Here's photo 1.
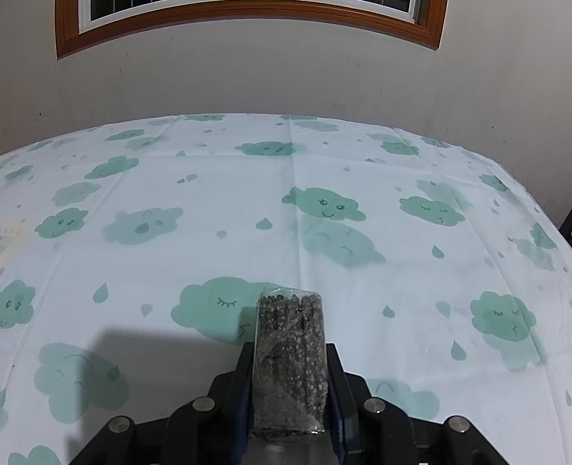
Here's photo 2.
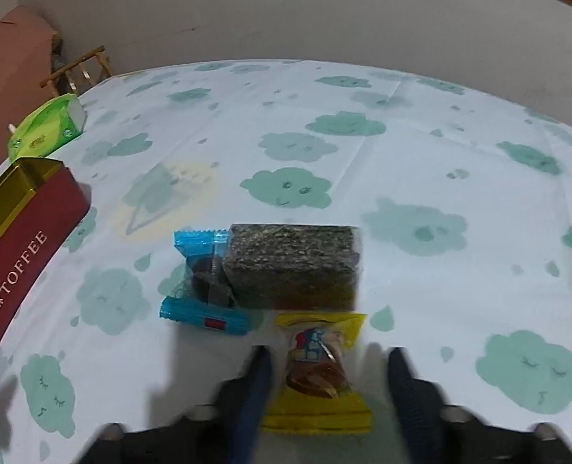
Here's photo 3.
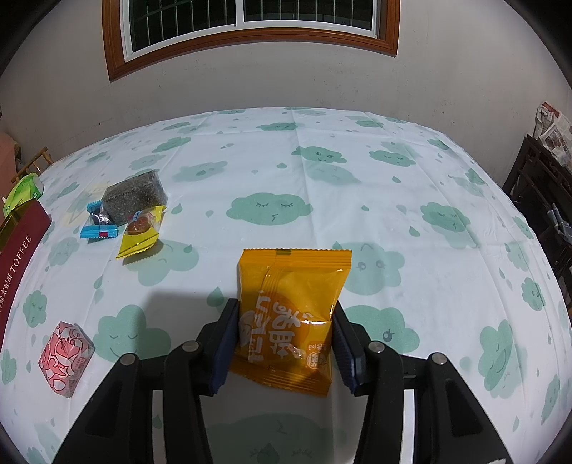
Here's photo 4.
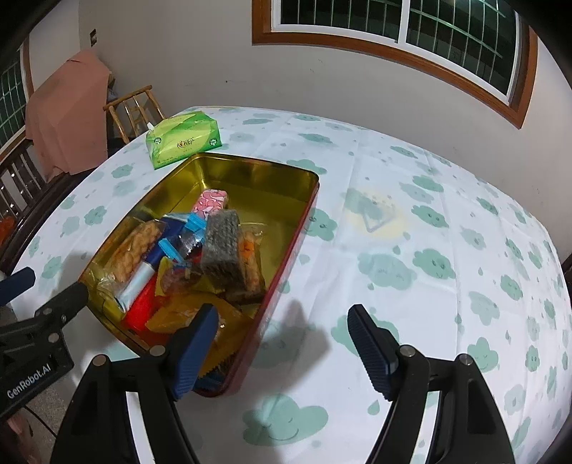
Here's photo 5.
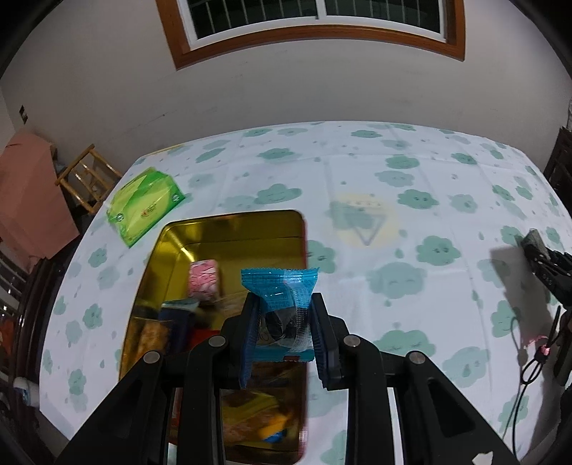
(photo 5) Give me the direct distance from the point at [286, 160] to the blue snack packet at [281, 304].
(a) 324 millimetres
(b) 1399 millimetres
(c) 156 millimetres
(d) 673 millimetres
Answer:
(a) 324 millimetres
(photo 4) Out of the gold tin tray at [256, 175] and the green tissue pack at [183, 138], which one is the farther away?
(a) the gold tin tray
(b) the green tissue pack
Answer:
(b) the green tissue pack
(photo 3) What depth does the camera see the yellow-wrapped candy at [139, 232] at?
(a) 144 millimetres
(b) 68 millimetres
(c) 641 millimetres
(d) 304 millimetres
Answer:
(a) 144 millimetres
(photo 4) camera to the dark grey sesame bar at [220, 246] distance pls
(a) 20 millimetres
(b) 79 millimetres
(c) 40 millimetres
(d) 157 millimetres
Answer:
(d) 157 millimetres
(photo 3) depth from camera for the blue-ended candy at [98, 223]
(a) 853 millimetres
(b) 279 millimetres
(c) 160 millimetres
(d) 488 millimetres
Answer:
(c) 160 millimetres
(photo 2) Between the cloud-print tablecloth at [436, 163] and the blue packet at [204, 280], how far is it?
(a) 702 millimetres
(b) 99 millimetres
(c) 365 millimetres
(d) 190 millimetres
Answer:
(d) 190 millimetres
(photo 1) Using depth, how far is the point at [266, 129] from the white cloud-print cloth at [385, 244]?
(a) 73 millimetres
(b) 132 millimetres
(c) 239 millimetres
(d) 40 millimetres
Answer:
(c) 239 millimetres
